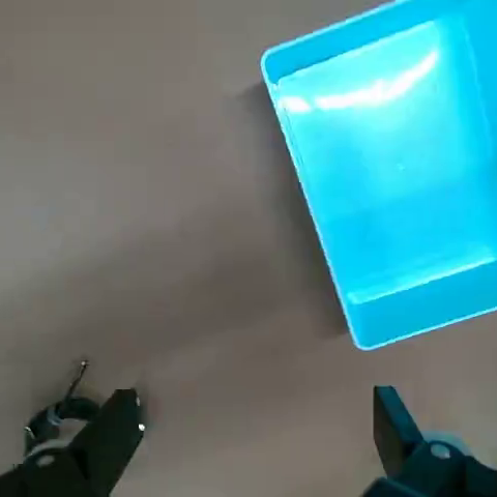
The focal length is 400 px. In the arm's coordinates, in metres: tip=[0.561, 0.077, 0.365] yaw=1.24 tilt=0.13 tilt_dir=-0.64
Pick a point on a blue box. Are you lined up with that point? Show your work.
Blue box: pixel (411, 106)
Going straight down, the gripper lands at: (285, 227)
Error right in the image ≈ 0.146 m
Error up in the image ≈ 0.141 m
Image right, in the arm's axes = (cos(yaw), sin(yaw)) = (cos(1.24), sin(1.24)) = (0.325, 0.946)
Image up, in the arm's axes = (-sin(yaw), cos(yaw)) = (-0.946, 0.325)
Move = error right × image right + error up × image up = 0.146 × (0.325, 0.946) + 0.141 × (-0.946, 0.325) = (-0.086, 0.184) m
Target = tip + move = (0.561, 0.077) + (-0.086, 0.184) = (0.475, 0.261) m
Length of the move = √((-0.086)² + 0.184²) = 0.203 m
Lined up (within 0.02 m)? 0.203 ≥ 0.02, so no
